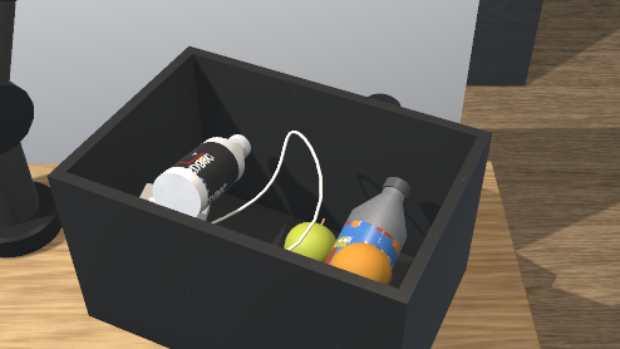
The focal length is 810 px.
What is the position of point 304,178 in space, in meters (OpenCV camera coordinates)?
(-0.007, 0.006, 1.022)

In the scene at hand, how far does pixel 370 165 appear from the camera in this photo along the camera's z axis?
95.6 centimetres

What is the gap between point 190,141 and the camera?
3.389ft

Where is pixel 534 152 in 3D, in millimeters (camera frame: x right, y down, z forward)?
(593, -58, 2114)

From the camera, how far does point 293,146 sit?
99.5 centimetres

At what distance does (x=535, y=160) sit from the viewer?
6.863ft

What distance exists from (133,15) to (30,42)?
0.179 m

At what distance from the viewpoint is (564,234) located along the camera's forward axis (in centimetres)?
189.1

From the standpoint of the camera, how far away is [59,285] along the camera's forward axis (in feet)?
3.264

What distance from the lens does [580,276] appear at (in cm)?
179.2

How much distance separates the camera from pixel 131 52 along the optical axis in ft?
4.456

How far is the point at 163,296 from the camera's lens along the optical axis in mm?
859

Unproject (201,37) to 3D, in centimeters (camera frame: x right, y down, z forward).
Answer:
(-17.7, -22.5, 133.9)

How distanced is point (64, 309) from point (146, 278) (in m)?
0.173
